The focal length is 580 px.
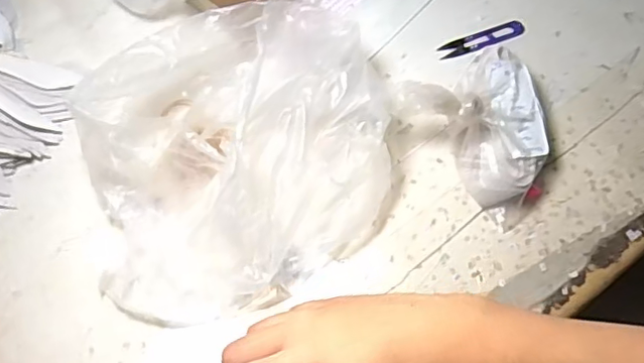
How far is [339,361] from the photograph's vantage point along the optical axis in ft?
1.04

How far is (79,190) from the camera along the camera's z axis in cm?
63.7

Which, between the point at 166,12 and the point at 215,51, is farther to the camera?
the point at 166,12

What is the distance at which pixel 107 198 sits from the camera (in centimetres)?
58.4

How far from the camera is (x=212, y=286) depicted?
572mm

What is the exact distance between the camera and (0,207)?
25.00 inches

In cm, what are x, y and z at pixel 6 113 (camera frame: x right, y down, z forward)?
(-33.1, -7.2, 62.5)

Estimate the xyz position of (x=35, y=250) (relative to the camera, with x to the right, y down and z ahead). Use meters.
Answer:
(-0.296, 0.071, 0.619)

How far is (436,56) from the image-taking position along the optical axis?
679 mm

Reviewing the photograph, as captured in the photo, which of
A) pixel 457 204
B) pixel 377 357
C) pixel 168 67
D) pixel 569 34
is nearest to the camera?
pixel 377 357

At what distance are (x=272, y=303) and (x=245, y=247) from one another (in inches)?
3.26

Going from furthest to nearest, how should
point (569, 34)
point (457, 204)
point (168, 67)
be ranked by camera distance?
point (569, 34) > point (457, 204) > point (168, 67)

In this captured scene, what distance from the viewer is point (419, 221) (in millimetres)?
601

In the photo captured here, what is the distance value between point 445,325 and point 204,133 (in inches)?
13.59

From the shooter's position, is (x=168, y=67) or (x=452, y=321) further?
(x=168, y=67)

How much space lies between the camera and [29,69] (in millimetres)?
678

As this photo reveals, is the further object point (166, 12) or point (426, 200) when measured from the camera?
point (166, 12)

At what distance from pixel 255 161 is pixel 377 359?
0.26 metres

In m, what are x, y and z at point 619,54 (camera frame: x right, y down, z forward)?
(0.353, -0.150, 0.670)

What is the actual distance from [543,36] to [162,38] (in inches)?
17.20

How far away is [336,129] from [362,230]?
0.12m

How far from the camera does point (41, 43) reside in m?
0.73

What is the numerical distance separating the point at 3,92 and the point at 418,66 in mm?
459
